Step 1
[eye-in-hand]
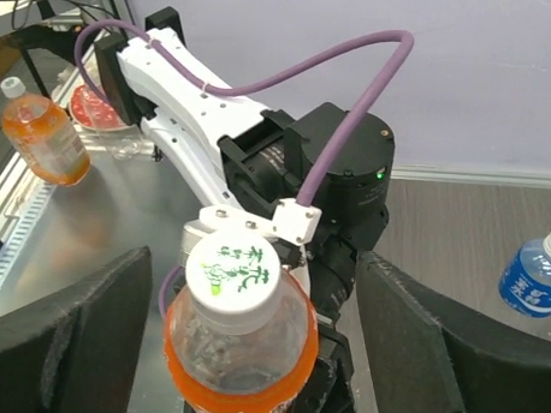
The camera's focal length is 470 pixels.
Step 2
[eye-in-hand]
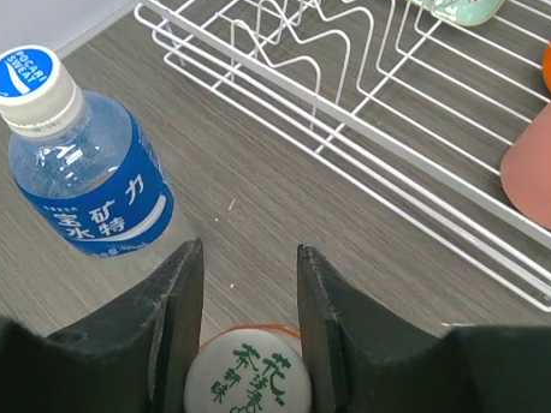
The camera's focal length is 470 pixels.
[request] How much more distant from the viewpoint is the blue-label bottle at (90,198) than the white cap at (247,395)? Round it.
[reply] 11 cm.
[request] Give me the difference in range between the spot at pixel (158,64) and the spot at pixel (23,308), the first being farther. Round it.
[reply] 10 cm.
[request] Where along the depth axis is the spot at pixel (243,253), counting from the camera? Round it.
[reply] 36 cm.
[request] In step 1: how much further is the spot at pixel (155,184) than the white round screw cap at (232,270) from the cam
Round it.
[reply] 68 cm.
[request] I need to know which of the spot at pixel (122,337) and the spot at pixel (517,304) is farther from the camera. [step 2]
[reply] The spot at pixel (517,304).
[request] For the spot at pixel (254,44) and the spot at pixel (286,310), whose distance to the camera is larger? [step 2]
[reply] The spot at pixel (254,44).
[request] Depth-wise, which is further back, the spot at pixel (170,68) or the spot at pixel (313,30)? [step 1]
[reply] The spot at pixel (313,30).
